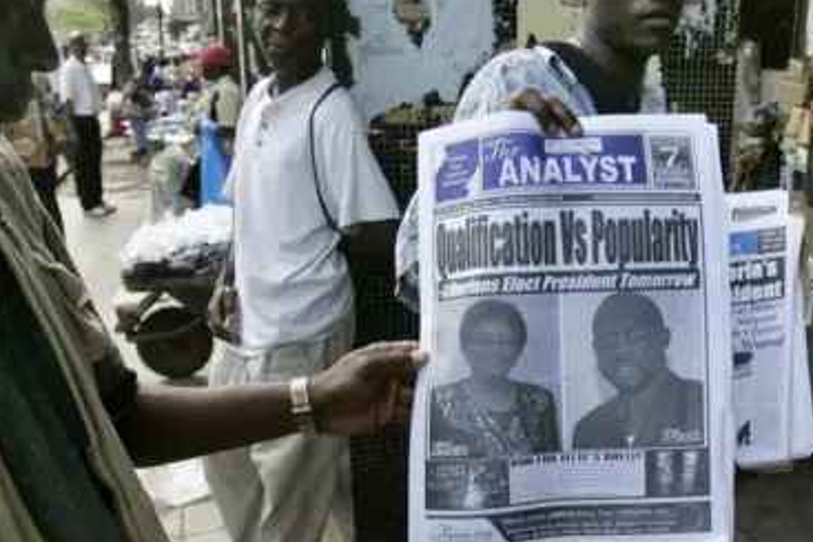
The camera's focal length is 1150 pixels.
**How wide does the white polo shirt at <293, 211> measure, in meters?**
0.437 m

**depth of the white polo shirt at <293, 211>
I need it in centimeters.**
287.4 cm

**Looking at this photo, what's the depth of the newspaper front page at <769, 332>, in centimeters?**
176.1 cm

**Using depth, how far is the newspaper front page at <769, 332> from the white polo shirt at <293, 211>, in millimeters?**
1357 mm

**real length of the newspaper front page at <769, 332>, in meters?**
0.415 m

